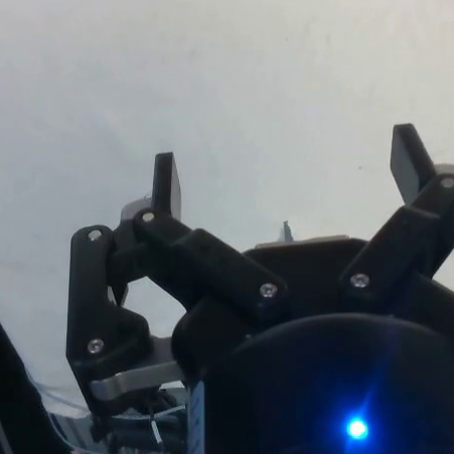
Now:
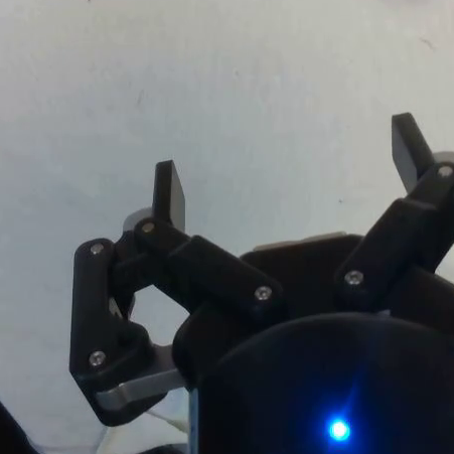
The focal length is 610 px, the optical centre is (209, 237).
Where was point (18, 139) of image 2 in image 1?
[70, 81]
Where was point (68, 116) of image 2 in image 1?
[122, 63]
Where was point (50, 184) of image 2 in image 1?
[93, 128]
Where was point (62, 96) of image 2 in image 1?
[119, 43]
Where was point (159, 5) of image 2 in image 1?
out of view
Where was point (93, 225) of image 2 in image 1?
[127, 171]
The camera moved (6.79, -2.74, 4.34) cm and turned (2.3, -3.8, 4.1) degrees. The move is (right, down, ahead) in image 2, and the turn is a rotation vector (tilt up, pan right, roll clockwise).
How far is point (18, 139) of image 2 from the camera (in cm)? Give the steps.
In image 1: (70, 81)
Lens distortion: small
With the camera's turn undone = (70, 81) rotated by (-2.3, 3.8, -4.1) degrees = (103, 117)
Parallax in x = 103 - 18 = 85 px
Pixels from centre = 103 - 209 = -106 px
Depth = (focal length · move right - pixels from centre · move ahead) / parallax = (610 · 6.79 - (-106) · 4.34) / 85 = (4141.9 - (-460.04)) / 85 = 4601.94 / 85 = 54.1 cm
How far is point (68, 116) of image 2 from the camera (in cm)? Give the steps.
In image 1: (122, 63)
Lens distortion: small
With the camera's turn undone = (122, 63) rotated by (-2.3, 3.8, -4.1) degrees = (153, 96)
Parallax in x = 153 - 68 = 85 px
Pixels from centre = 153 - 209 = -56 px
Depth = (focal length · move right - pixels from centre · move ahead) / parallax = (610 · 6.79 - (-56) · 4.34) / 85 = (4141.9 - (-243.04)) / 85 = 4384.94 / 85 = 51.6 cm
